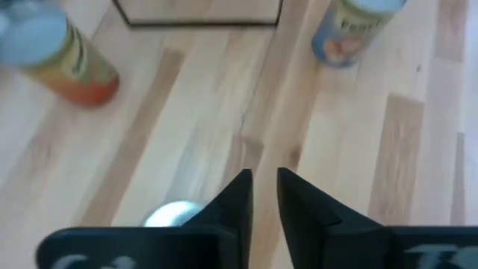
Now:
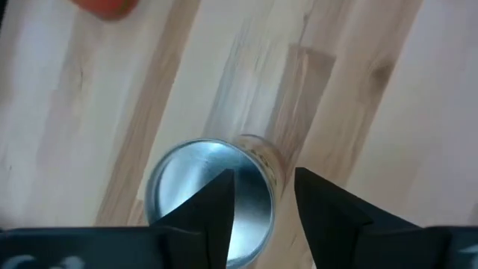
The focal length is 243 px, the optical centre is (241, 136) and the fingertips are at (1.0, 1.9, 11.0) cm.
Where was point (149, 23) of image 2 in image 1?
[122, 114]
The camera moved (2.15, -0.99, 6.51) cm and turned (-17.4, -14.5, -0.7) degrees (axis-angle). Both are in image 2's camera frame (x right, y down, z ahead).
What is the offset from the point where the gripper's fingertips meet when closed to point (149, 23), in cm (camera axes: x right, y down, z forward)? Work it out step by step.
In image 1: (122, 114)
Lens distortion: small
Without the rotation = (122, 114) rotated by (17.4, 14.5, 0.7) degrees = (186, 39)
Parallax in x = 186 - 149 = 37 px
Pixels from centre = 186 - 241 = -55 px
Depth = (focal length × move right - pixels from centre × move ahead) / parallax = (243 × 2.15 - (-55) × 6.51) / 37 = (522.45 - (-358.05)) / 37 = 880.5 / 37 = 23.8 cm
Right of the camera ≈ -9.1 cm
Down from the camera ≈ -11.2 cm
Offset = (right, down, depth) - fingertips = (-9.1, -11.2, 23.8) - (1.0, 1.9, 11.0) = (-10.1, -13.1, 12.8) cm
Would closing now pinch that exact spot? no
